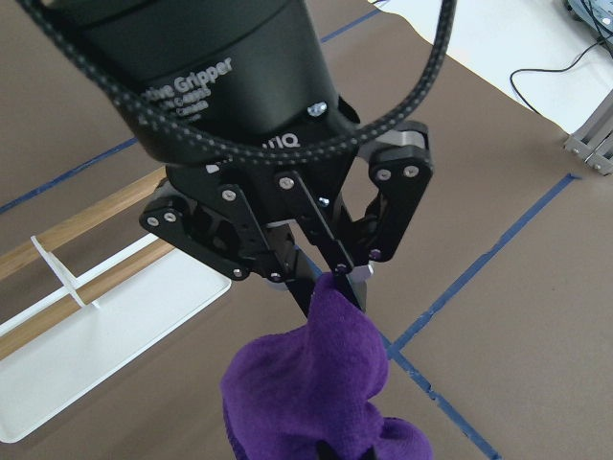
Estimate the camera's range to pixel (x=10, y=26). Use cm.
67.2

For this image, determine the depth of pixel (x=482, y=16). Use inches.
36.0

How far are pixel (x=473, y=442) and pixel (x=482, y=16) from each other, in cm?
84.0

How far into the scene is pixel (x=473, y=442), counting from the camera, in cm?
40.4

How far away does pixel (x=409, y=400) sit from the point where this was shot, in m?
0.421

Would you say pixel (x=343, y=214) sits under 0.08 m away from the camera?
No

